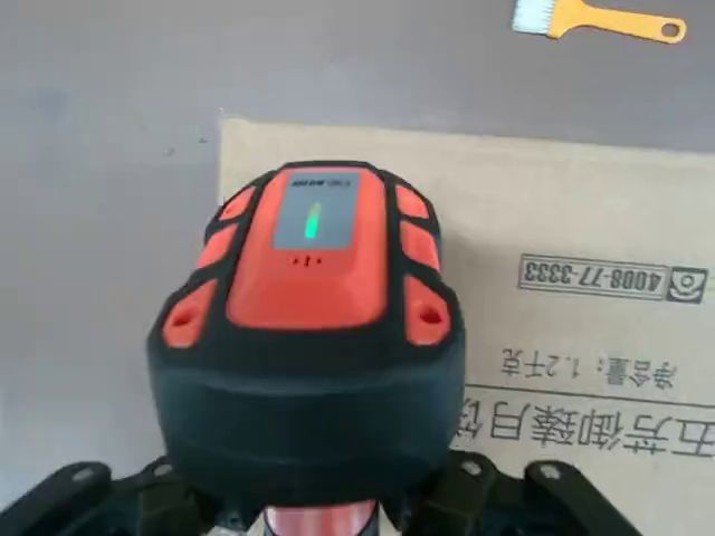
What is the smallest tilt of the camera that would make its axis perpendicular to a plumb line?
Approximately 80 degrees.

